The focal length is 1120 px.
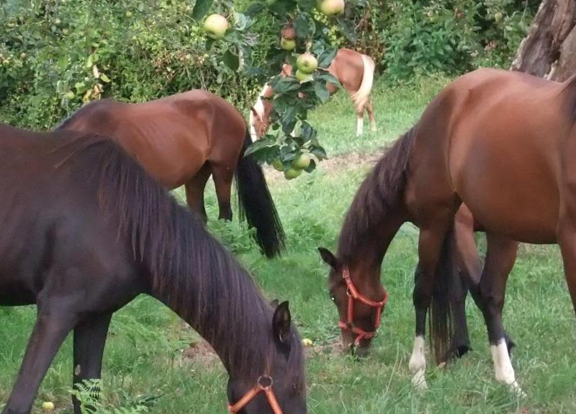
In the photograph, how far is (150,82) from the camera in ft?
68.7

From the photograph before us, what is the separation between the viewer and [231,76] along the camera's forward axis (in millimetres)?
16813

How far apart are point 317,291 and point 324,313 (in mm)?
610

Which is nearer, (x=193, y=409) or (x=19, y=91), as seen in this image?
(x=193, y=409)

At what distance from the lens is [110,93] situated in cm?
2146

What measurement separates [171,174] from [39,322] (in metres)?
4.93

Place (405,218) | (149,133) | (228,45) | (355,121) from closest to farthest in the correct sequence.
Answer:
(228,45) < (405,218) < (149,133) < (355,121)

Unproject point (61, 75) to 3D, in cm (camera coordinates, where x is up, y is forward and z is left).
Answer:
(129, 1077, 222)

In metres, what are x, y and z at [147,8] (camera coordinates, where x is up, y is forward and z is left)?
(1.86, 10.38, 1.32)

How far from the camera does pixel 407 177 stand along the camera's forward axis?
6.45m

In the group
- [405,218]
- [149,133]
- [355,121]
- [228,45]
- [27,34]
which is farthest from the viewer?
[355,121]

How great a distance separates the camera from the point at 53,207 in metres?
4.31

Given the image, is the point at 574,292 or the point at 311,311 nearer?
the point at 574,292

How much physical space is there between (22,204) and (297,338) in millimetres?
1213

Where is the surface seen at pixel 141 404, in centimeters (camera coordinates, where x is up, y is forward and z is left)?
(-78, 440, 58)

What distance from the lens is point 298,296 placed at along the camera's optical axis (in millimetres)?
7763

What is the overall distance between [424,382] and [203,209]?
163 inches

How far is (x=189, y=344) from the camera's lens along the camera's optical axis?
6771mm

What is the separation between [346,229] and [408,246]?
2.95m

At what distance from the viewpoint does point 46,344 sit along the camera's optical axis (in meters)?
4.15

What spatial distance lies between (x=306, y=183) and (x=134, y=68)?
9005 mm

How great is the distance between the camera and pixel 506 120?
5688 millimetres

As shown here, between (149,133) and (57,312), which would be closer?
(57,312)
